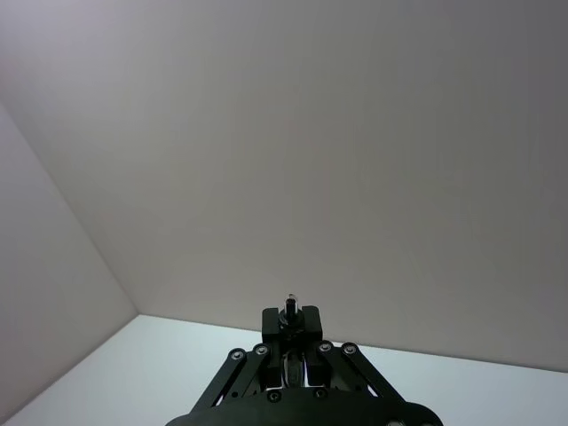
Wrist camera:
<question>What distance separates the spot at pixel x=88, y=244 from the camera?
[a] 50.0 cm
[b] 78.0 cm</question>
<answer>b</answer>
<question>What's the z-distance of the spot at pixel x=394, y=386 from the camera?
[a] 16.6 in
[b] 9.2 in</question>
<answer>a</answer>
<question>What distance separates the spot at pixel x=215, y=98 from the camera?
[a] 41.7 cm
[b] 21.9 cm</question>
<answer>a</answer>
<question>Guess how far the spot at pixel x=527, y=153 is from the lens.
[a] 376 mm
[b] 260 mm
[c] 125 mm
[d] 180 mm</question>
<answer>b</answer>
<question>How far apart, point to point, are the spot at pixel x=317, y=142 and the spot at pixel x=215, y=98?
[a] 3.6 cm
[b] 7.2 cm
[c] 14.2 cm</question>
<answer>c</answer>
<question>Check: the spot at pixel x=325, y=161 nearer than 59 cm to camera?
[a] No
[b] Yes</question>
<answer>b</answer>
